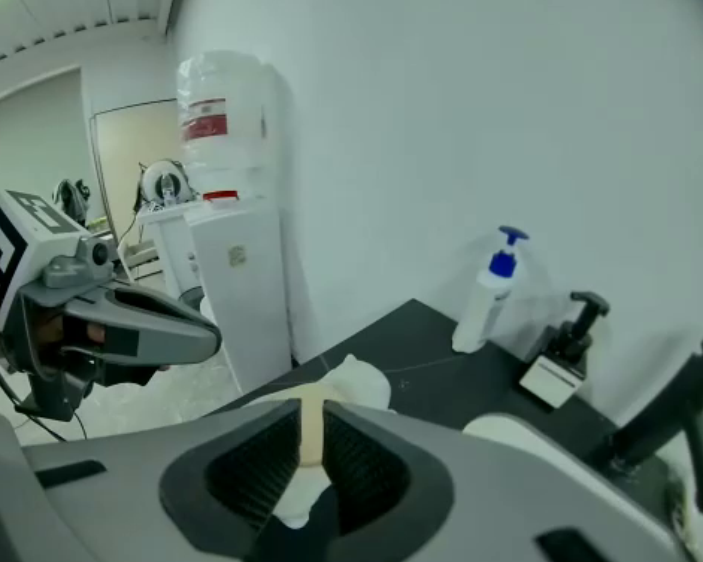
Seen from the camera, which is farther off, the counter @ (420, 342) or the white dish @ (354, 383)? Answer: counter
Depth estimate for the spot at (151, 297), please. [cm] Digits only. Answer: 13.6
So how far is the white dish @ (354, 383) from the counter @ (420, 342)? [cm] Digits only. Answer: 15.7
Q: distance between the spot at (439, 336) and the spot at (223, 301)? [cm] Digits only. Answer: 62.9
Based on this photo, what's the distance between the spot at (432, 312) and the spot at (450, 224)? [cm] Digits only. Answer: 14.3
